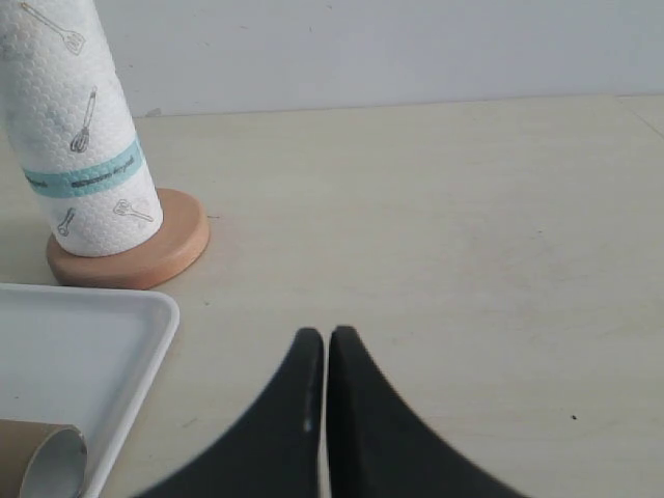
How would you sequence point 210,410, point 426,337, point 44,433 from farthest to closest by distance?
point 426,337 → point 210,410 → point 44,433

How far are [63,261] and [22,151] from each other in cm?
9.8

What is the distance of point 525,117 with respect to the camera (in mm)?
613

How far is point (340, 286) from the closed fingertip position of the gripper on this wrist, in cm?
26.7

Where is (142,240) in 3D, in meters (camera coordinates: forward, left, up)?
(0.407, 0.149, -0.010)

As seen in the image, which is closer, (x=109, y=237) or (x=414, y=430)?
(x=414, y=430)

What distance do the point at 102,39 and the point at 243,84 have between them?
327 mm

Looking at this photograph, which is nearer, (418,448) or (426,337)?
(418,448)

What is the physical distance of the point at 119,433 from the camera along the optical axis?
0.289m

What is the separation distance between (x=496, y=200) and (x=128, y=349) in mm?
332

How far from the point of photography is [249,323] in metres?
0.361

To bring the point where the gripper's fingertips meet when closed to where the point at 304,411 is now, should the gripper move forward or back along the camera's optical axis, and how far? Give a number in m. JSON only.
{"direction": "back", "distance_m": 0.040}

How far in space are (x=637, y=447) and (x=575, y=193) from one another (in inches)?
10.13

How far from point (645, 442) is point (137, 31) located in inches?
24.30

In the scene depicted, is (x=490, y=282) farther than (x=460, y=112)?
No

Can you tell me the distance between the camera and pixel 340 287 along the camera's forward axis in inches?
15.19

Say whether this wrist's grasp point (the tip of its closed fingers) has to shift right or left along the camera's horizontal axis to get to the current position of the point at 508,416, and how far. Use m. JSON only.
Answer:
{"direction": "right", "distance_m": 0.102}

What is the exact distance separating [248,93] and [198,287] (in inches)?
13.24

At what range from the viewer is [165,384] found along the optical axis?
0.322 m

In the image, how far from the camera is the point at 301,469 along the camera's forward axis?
0.211 ft

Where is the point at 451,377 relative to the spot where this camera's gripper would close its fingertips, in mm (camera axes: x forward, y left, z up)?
(196, -75, -60)

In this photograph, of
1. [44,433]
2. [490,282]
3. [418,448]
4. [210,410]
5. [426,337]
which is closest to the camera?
[418,448]

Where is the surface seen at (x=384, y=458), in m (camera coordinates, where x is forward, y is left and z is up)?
(0.067, -0.007, -0.030)

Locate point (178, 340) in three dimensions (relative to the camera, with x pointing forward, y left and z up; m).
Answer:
(0.352, 0.104, -0.077)

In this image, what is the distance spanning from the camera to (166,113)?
0.668m

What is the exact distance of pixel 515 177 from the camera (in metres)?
0.504

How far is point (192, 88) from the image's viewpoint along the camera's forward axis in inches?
25.47
